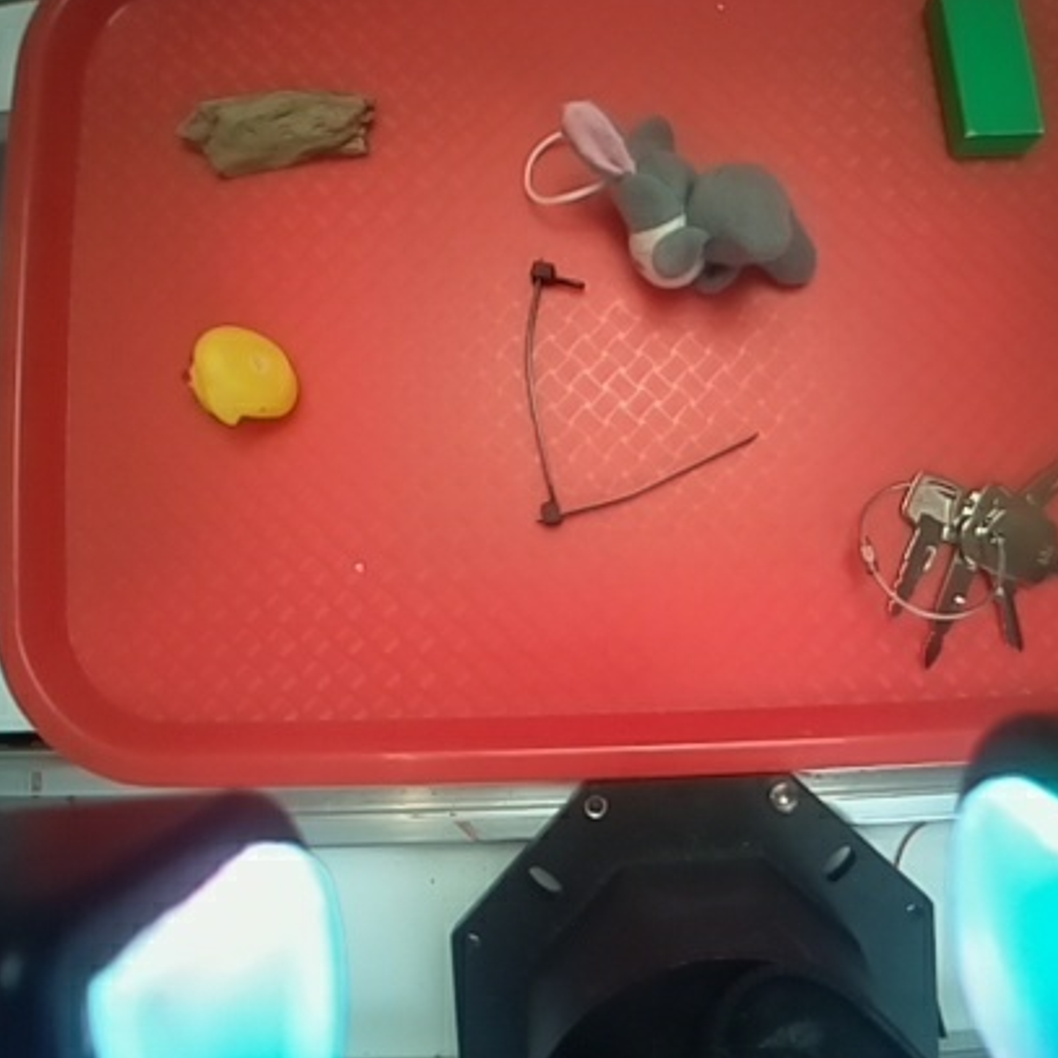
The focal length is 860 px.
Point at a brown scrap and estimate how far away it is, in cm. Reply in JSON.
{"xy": [279, 131], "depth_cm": 28.7}
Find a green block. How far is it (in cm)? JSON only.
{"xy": [981, 66], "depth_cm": 29.7}
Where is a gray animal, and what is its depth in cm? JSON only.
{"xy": [695, 211], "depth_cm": 25.9}
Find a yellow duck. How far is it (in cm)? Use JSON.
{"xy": [240, 378], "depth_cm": 27.2}
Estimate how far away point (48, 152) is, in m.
0.280
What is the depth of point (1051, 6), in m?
0.311
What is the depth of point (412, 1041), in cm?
28.8
